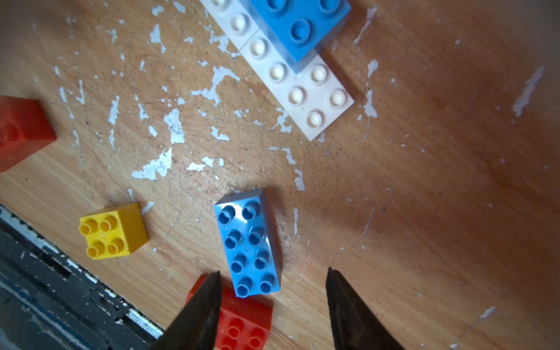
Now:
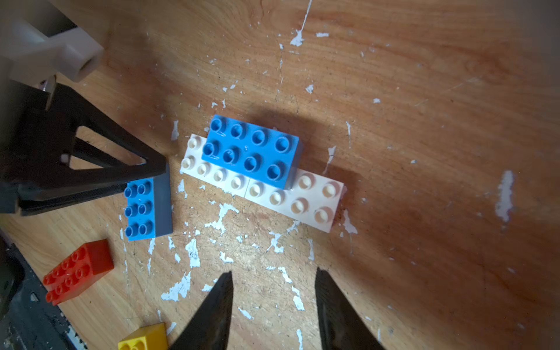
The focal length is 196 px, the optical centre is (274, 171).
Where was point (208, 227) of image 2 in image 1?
[197, 95]
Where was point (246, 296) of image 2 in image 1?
[242, 176]
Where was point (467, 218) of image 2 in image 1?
[485, 111]
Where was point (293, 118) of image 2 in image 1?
out of view
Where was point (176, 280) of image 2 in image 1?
[151, 157]
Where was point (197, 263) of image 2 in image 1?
[180, 139]
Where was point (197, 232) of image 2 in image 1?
[180, 101]
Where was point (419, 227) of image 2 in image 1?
[439, 115]
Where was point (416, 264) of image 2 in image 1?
[425, 152]
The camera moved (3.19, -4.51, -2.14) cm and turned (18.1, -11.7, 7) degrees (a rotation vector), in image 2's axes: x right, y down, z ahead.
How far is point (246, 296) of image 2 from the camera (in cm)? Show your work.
Match in image 1: (242, 176)
Lens distortion: small, but non-square pixels can throw off triangulation
Depth ≈ 16.1 cm
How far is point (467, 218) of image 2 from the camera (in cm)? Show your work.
Match in image 1: (485, 111)
Lens distortion: small
With the camera's turn undone = (485, 111) rotated by (-18.1, 11.7, -7) degrees = (565, 134)
Disparity in x = 565 − 467 = 98 px
Pixels from centre = 565 − 274 = 291 px
Depth = (focal length × move right − pixels from centre × move ahead) ÷ disparity = (196 × 3.19 − 291 × (-2.14)) ÷ 98 = (625.24 − (-622.74)) ÷ 98 = 1247.98 ÷ 98 = 12.7 cm
